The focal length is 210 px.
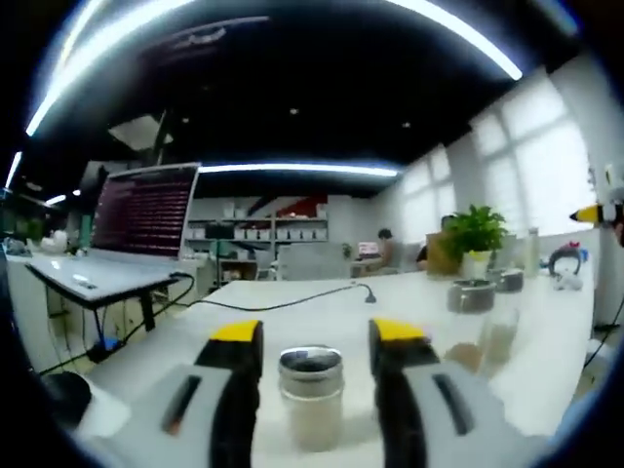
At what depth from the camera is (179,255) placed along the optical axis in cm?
32.8

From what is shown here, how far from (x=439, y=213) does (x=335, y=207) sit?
3079mm

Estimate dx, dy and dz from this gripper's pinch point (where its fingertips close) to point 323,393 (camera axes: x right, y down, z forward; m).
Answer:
(0.006, 0.048, -0.030)

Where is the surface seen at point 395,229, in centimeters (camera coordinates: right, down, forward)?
(193.3, -3.6, 477.1)

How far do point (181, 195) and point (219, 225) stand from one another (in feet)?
11.880

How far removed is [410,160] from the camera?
12.471 feet

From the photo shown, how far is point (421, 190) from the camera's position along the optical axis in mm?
3662

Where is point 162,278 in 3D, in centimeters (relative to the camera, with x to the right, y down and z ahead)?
(-25.9, 7.9, 25.9)

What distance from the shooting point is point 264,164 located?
3611 mm

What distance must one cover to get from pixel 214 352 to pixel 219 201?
5912 millimetres

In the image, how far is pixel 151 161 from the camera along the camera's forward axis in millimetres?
406

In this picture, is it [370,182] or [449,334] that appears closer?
[449,334]

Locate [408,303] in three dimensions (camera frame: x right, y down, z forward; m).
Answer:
(0.266, 0.213, 0.527)

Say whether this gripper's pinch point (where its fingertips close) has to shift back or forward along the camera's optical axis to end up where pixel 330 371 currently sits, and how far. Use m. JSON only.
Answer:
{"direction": "back", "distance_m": 0.026}

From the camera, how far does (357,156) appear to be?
3682mm

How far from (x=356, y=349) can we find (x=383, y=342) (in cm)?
24.4

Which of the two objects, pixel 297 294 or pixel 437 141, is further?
pixel 437 141

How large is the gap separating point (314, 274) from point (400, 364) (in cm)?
155.9

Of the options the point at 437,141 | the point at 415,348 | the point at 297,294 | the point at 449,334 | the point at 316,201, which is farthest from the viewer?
the point at 316,201

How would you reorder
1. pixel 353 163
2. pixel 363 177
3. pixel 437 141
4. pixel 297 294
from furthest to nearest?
pixel 363 177 > pixel 353 163 > pixel 437 141 > pixel 297 294

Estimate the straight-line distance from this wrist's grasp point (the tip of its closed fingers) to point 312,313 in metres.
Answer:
0.408

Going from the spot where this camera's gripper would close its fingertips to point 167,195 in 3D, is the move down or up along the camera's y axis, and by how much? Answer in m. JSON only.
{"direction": "up", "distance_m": 0.131}

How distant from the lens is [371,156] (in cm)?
368.6

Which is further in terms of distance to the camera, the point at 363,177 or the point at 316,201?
the point at 316,201

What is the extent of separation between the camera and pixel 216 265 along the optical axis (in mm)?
3545

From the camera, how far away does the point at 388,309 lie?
1.623 feet

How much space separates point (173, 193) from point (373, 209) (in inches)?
234.76
